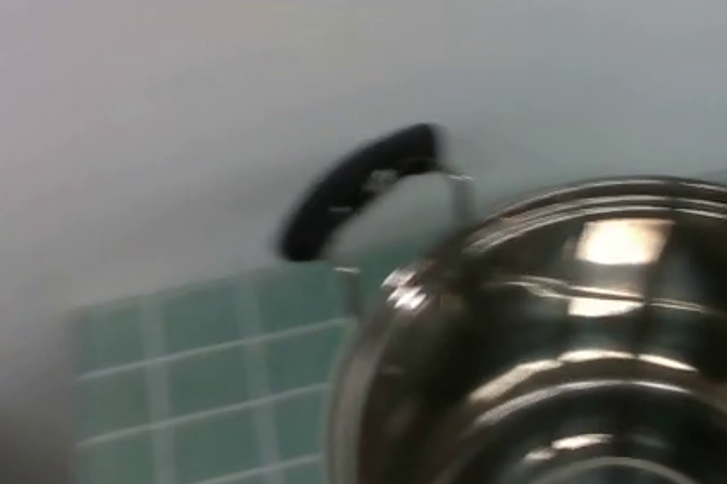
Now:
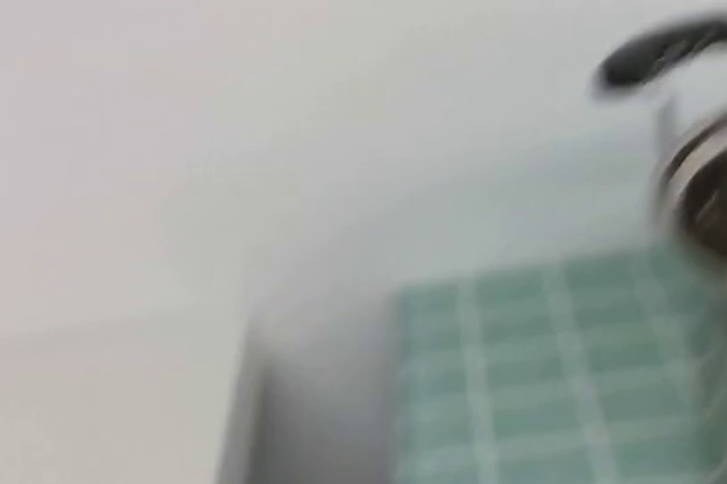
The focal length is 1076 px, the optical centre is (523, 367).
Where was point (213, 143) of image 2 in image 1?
out of view
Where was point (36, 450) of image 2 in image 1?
out of view
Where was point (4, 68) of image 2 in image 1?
out of view
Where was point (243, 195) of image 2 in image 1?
out of view
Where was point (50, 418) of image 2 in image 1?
out of view
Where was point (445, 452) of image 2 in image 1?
out of view
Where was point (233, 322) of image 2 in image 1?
out of view
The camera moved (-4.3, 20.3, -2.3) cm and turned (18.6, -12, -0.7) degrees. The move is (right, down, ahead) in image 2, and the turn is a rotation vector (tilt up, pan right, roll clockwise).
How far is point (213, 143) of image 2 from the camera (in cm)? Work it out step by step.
Same point in image 1: out of view, so can't triangulate
Depth ~ 55.8 cm
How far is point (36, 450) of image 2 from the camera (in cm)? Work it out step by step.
Same point in image 1: out of view, so can't triangulate
Depth ~ 53.0 cm
